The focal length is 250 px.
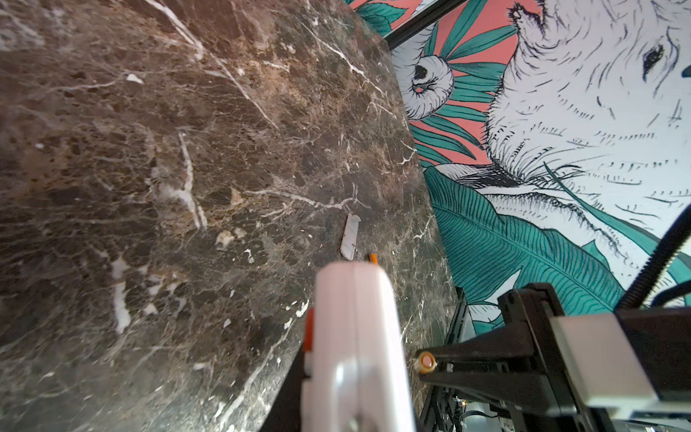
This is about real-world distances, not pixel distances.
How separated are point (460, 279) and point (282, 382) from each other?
0.805 metres

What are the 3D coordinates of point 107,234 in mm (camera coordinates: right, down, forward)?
(-139, 10, 144)

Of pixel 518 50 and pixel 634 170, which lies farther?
pixel 518 50

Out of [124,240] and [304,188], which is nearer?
[124,240]

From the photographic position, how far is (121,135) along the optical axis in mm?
158

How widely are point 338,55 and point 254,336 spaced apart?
42.7 cm

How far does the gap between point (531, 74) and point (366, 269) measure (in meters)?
0.770

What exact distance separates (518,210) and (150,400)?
2.565 ft

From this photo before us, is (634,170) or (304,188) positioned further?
(634,170)

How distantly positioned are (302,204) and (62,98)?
0.191 m

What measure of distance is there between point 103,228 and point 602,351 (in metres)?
0.254

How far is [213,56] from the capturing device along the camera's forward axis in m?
0.226

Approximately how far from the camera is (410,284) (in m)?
0.479

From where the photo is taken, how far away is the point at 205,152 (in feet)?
0.664

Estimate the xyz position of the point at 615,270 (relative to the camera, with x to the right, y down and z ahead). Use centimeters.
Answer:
(62.0, 11.7, 59.8)

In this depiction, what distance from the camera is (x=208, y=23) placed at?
0.749 feet

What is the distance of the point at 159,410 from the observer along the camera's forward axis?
0.149 m

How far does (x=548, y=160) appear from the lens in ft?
2.044

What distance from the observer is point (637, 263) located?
0.577 m

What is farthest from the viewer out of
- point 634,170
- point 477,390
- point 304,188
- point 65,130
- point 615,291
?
point 615,291

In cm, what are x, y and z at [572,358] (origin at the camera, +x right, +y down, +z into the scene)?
(9.9, 5.8, 11.4)

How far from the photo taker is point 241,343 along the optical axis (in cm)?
19.7

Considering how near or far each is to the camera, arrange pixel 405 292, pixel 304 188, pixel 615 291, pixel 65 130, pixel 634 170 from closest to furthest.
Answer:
pixel 65 130 < pixel 304 188 < pixel 405 292 < pixel 634 170 < pixel 615 291
